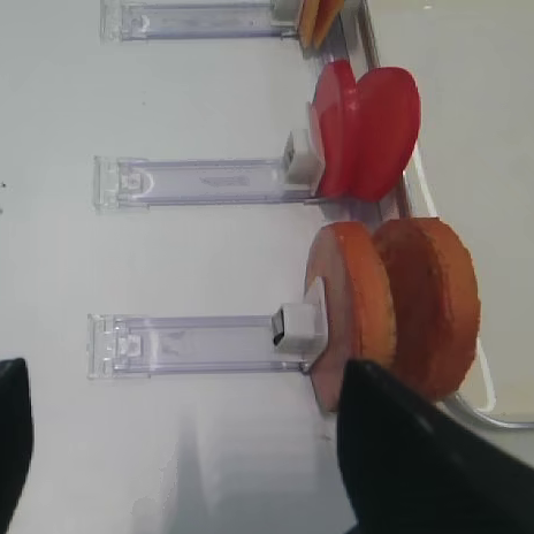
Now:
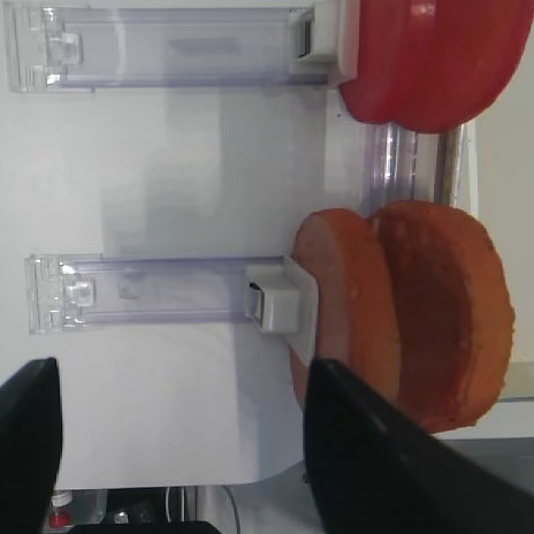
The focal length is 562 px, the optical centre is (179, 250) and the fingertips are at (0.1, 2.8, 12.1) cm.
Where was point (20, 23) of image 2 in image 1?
[102, 168]
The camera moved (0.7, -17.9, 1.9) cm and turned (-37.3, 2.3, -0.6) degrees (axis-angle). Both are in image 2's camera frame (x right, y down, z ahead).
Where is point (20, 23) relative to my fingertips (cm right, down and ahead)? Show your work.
In image 1: (102, 168)
Lens distortion: small
Without the rotation = (102, 168) rotated by (37.3, -2.3, 0.6) degrees = (45, -329)
Parallax in y = -329 - 23 = -352 px
Pixels from centre = -329 - 250 = -579 px
Depth = (focal length * move down - pixels from centre * move ahead) / parallax = (562 * (-17.9) - (-579) * 1.9) / (-352) = (-10059.8 - (-1100.1)) / (-352) = -8959.7 / (-352) = 25.5 cm
Right of the camera = (x - centre x) * depth / focal length = (20 - 179) * 25.5 / 562 = -7.2 cm
Down from the camera = (y - centre y) * depth / focal length = (23 - 250) * 25.5 / 562 = -10.3 cm
Offset = (right, down, depth) - fingertips = (-7.2, -10.3, 25.5) - (0.1, 2.8, 12.1) = (-7.3, -13.1, 13.4) cm
Between the fingers? no
